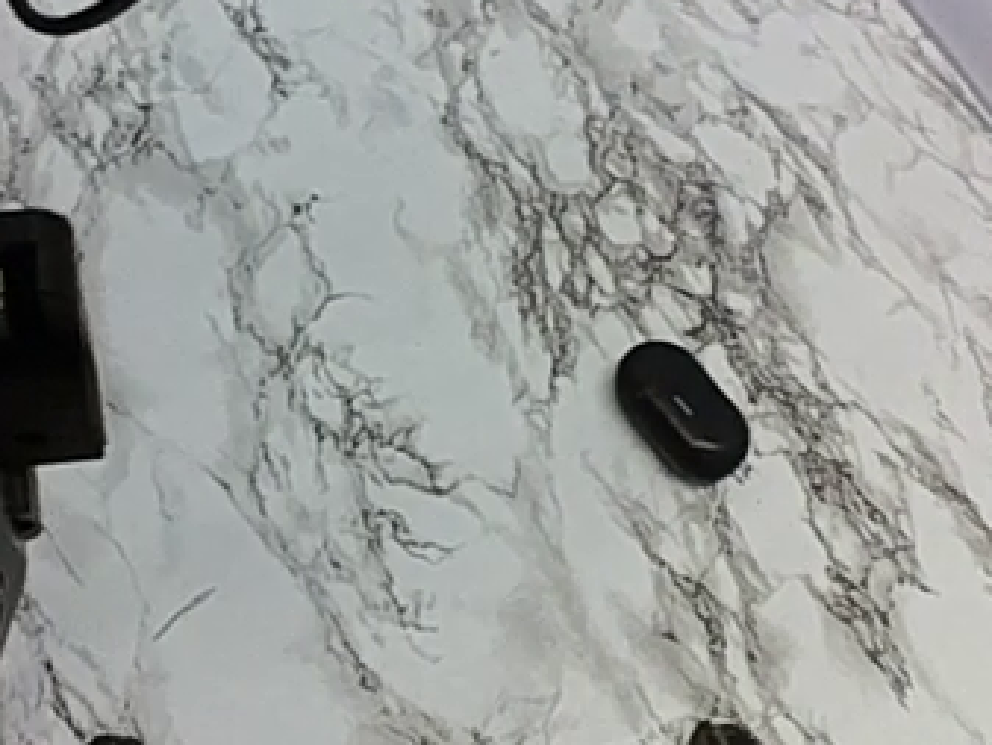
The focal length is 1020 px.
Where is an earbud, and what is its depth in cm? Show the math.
Location: (681, 407)
Edge pixels: (628, 351), (732, 474)
Size in pixels = √((732 − 628)² + (474 − 351)²) = 161 px
Actual size ≈ 6.8 cm
Distance from the camera = focal length × actual size ÷ size in pixels = 1020 × 6.8 ÷ 161 = 43.1 cm
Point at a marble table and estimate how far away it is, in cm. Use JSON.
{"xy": [466, 160], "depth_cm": 48.1}
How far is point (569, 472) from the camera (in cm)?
39.7
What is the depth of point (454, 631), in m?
0.351
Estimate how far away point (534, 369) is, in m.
0.422
